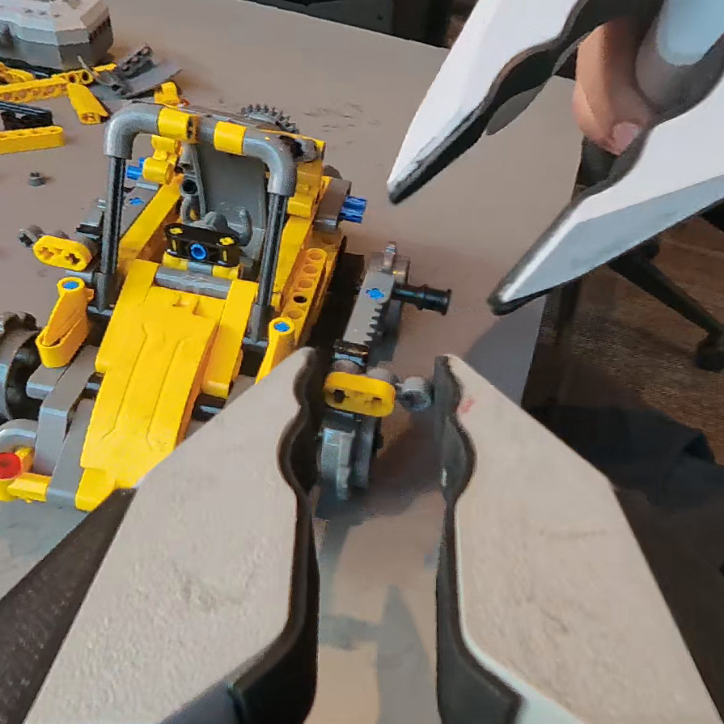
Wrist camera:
Which is the more faraway one, pixel (x=696, y=336) or pixel (x=335, y=691)?
Answer:
Pixel (x=696, y=336)
What's the camera's distance to pixel (x=691, y=535)?
Answer:
12.3 inches
closer one? pixel (x=345, y=407) / pixel (x=618, y=534)
Answer:
Pixel (x=618, y=534)
How far apart are pixel (x=658, y=661) and pixel (x=691, y=535) in real space, point to point?
Answer:
11.2 inches
Could you estimate how far pixel (x=658, y=661) is from the camera?
Answer:
2.6 inches
